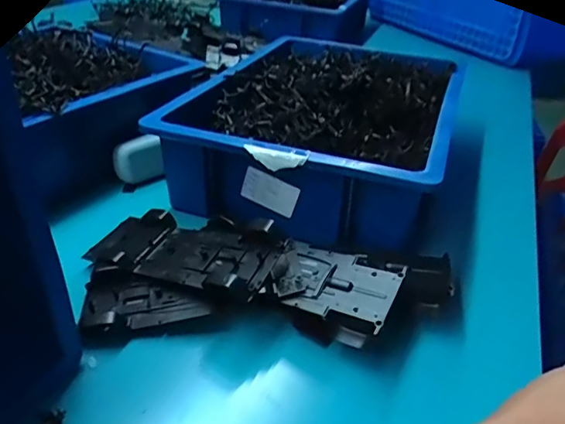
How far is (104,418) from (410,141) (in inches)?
19.13

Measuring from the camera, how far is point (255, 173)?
1.682 ft

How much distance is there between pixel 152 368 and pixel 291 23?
3.133 ft

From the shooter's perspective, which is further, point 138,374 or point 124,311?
point 124,311

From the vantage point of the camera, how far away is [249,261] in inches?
16.83

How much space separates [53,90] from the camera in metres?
0.568

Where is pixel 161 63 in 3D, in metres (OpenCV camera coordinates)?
(-0.181, -0.223, 0.736)

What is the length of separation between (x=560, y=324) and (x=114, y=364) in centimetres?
143.2

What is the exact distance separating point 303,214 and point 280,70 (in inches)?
10.86

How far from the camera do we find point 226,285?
15.28 inches

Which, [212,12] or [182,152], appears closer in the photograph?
[182,152]

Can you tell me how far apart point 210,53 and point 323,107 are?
389mm

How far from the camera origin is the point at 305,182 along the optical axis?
48.8cm

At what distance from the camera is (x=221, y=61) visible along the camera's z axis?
3.071 feet

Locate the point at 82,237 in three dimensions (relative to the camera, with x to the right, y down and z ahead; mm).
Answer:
(-261, 34, 644)

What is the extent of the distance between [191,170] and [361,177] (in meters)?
0.189

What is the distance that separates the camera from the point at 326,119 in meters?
0.637

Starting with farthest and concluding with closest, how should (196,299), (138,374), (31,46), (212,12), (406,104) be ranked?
(212,12) > (406,104) > (31,46) > (196,299) > (138,374)

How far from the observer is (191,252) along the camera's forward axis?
1.502 ft

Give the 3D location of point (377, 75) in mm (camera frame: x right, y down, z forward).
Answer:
(142, -204, 735)

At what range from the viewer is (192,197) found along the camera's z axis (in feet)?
1.823

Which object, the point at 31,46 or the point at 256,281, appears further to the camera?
the point at 31,46

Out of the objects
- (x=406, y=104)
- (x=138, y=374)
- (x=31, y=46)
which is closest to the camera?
(x=138, y=374)
